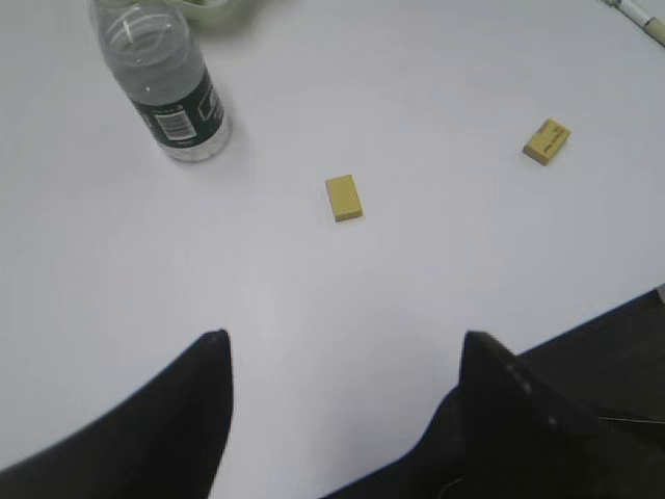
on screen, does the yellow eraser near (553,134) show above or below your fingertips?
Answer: Above
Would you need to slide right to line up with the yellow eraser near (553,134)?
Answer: Yes
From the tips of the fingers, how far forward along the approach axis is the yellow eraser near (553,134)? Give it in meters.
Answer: 0.298
